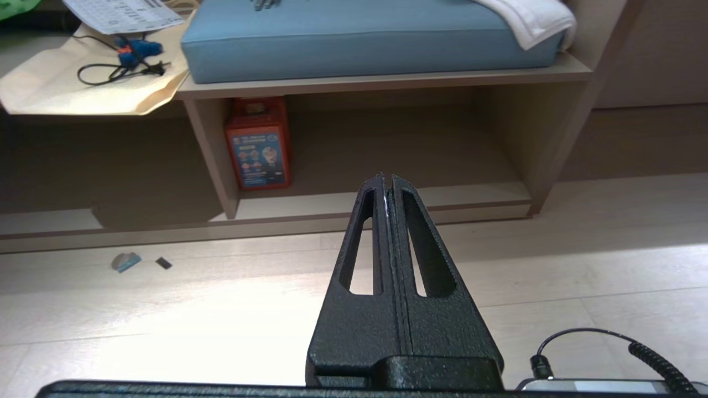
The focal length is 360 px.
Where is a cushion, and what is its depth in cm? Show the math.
Position in the image: (359, 32)
Opposite edges: (181, 43), (509, 28)
Apparent size = √((509 − 181)² + (43 − 28)²) = 328 px
True size ≈ 59.1 cm
Distance from the camera = focal length × true size / apparent size = 360 × 59.1 / 328 = 64.9 cm
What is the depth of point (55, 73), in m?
0.677
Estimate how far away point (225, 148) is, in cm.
85.6
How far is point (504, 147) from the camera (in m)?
1.086
